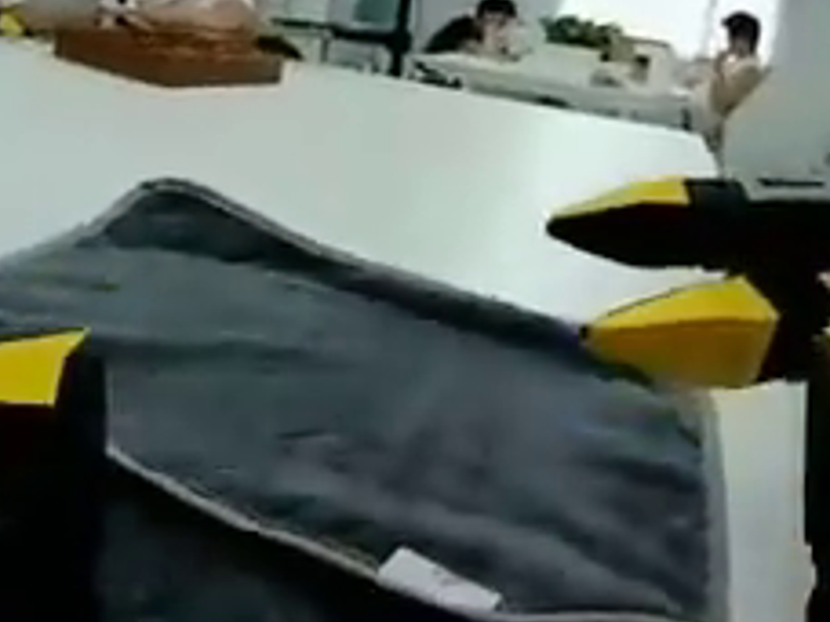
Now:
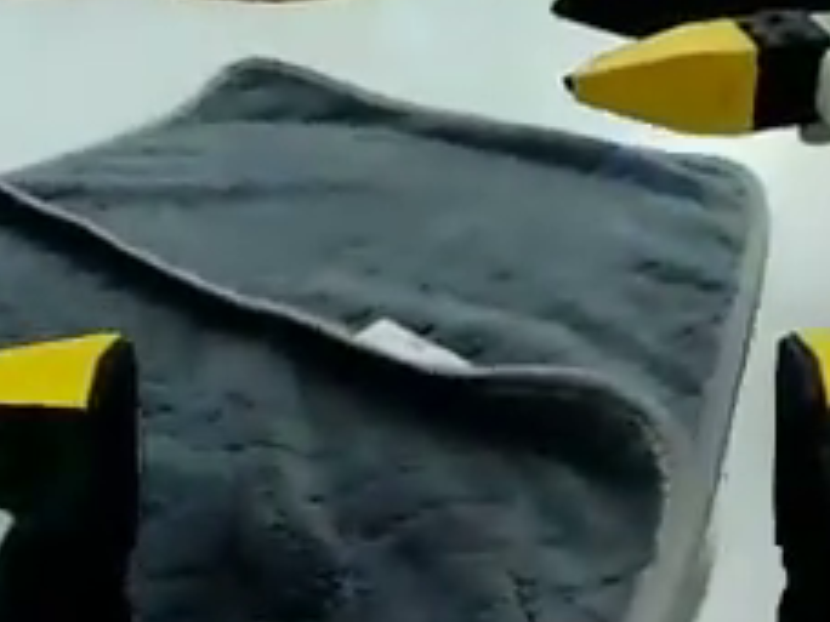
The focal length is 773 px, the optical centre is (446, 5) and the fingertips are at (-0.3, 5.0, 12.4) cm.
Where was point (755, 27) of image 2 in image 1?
[764, 285]
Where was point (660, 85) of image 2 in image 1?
[672, 343]
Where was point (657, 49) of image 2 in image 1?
[673, 309]
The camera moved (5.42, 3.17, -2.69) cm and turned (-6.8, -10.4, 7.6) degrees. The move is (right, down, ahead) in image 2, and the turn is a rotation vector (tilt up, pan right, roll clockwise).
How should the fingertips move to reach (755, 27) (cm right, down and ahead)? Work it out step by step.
Match in image 1: (764, 285)
Lens distortion: too large to triangulate
Estimated depth ≈ 19.5 cm
Right of the camera ≈ 8.3 cm
Down from the camera ≈ 0.6 cm
From the fingertips = (right, down, depth) - fingertips = (8.3, 0.6, 19.5) - (-0.3, 5.0, 12.4) = (8.6, -4.4, 7.1) cm
Is that point where the fingertips would close? no
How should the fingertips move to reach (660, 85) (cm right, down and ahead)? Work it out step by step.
Match in image 1: (672, 343)
Lens distortion: too large to triangulate
Estimated depth ≈ 19.3 cm
Right of the camera ≈ 5.5 cm
Down from the camera ≈ 2.1 cm
From the fingertips = (right, down, depth) - fingertips = (5.5, 2.1, 19.3) - (-0.3, 5.0, 12.4) = (5.8, -2.9, 6.9) cm
Is that point where the fingertips would close? no
